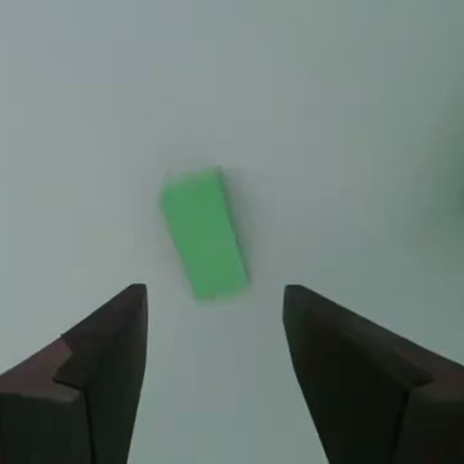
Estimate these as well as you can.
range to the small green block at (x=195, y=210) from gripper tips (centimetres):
10.1
